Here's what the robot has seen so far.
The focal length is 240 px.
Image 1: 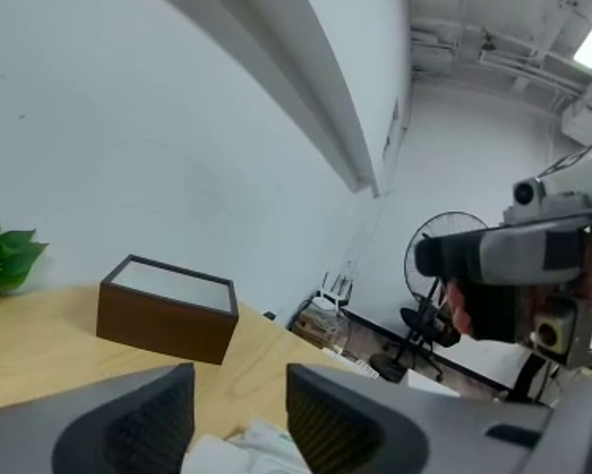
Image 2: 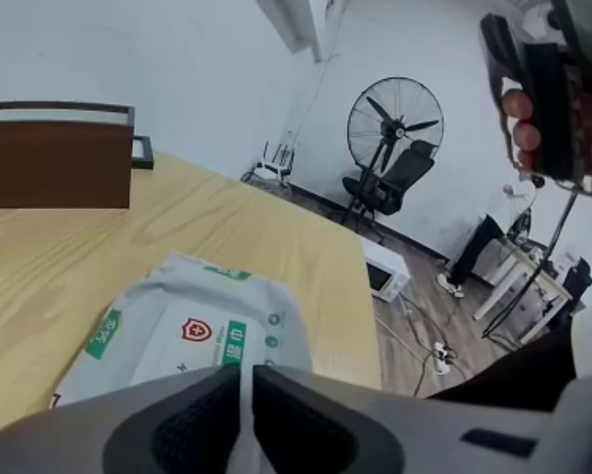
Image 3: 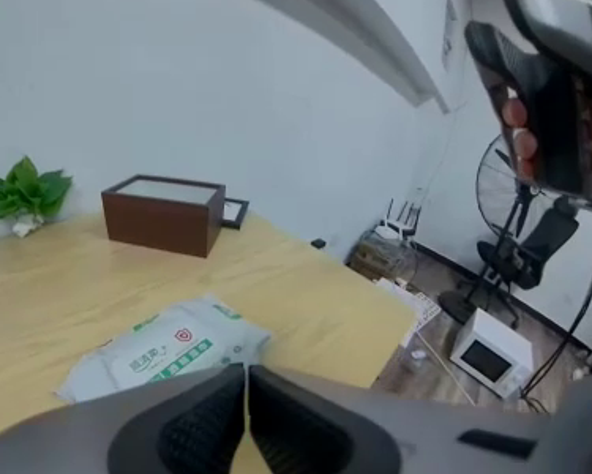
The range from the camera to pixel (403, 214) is 2.12 m.
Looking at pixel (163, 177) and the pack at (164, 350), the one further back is pixel (163, 177).
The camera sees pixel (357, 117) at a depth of 1.17 m.
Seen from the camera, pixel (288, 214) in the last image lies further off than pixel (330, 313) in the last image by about 0.71 m.
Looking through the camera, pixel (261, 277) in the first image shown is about 1.09 m away.
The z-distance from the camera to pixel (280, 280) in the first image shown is 1.31 m.
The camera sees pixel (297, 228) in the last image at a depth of 1.17 m.
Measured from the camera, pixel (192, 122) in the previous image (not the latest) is 0.81 m away.
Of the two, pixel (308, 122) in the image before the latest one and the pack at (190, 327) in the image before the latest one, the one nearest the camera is the pack at (190, 327) in the image before the latest one.
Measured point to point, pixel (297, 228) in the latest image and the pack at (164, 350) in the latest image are 1.00 m apart.
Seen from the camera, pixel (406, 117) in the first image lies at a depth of 2.64 m.
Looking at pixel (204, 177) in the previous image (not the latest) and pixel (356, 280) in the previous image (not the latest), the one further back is pixel (204, 177) in the previous image (not the latest).
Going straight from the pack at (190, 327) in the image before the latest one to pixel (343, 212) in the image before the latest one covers 2.88 m.
